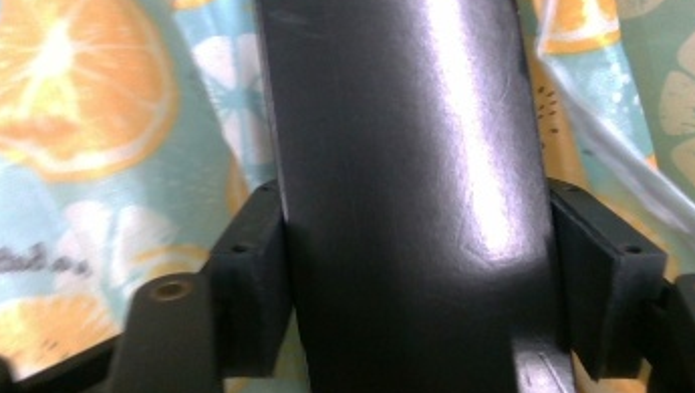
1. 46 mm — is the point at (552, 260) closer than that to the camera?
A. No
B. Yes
A
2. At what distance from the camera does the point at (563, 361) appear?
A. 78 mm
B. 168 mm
A
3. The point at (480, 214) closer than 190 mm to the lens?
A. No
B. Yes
B
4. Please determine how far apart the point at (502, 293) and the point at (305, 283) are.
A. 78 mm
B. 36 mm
B
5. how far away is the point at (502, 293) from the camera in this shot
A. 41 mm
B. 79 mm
B
